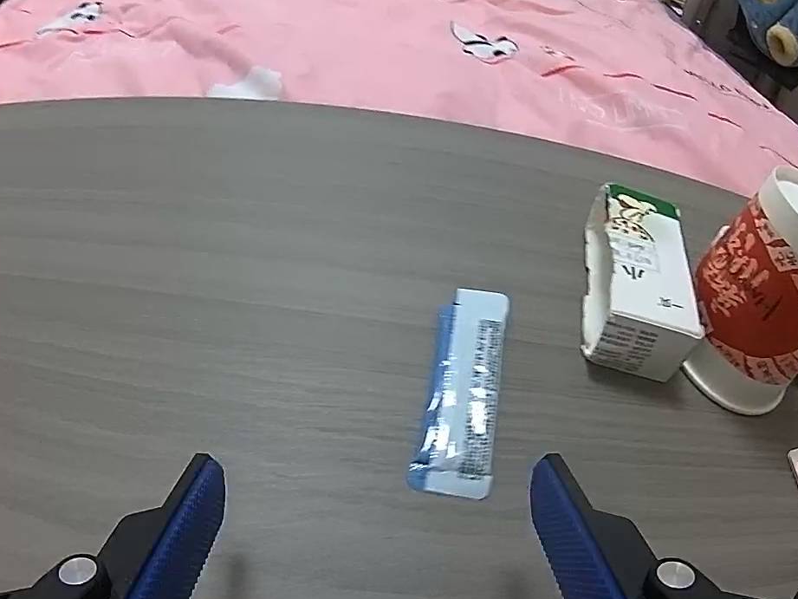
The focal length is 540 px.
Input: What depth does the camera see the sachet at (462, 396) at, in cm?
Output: Approximately 16.7 centimeters.
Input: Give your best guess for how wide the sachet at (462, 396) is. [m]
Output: Approximately 0.022 meters.
